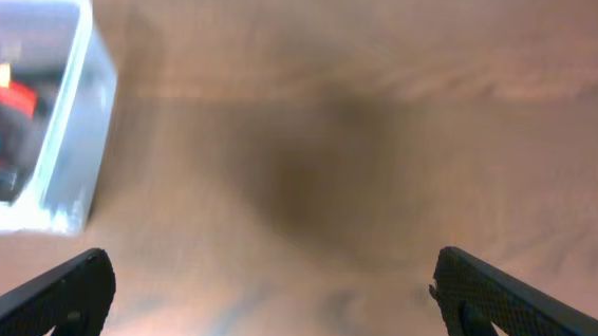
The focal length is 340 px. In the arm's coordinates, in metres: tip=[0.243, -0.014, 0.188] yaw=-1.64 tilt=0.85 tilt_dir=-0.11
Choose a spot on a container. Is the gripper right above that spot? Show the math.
Container: pixel (15, 21)
Where the gripper would land: (258, 293)
Offset right in the image ~ -0.225 m
Offset up in the image ~ 0.224 m
Image right, in the arm's axes = (cos(yaw), sin(yaw)) = (cos(-1.64), sin(-1.64)) = (-0.069, -0.998)
Image up, in the arm's axes = (-sin(yaw), cos(yaw)) = (0.998, -0.069)
Move = offset right * image right + offset up * image up = -0.225 * (-0.069, -0.998) + 0.224 * (0.998, -0.069) = (0.239, 0.209) m
Goal = tip + move = (0.243, -0.014) + (0.239, 0.209) = (0.482, 0.195) m
Length of the move = sqrt(0.239**2 + 0.209**2) = 0.317 m
Lined up (within 0.02 m)? 0.317 >= 0.02, so no
